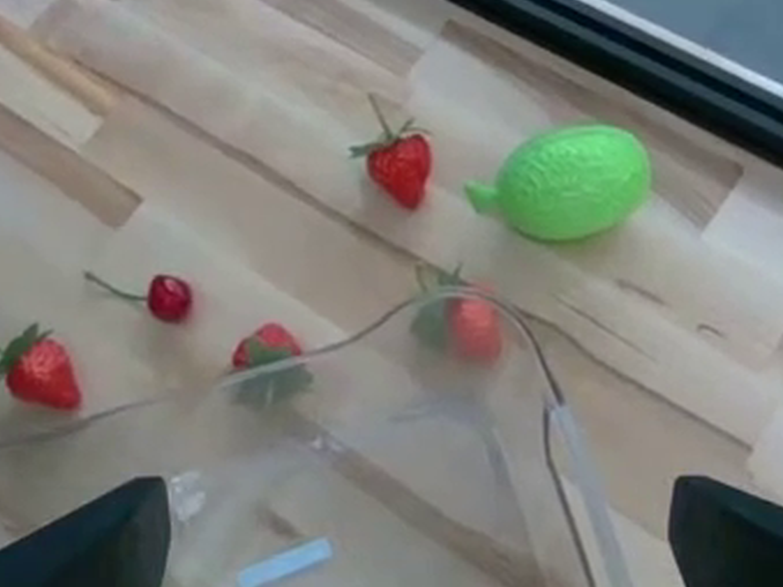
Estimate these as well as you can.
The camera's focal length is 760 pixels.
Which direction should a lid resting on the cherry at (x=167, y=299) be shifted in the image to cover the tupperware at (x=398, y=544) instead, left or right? right
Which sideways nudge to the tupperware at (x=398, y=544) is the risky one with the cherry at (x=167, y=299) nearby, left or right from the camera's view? left
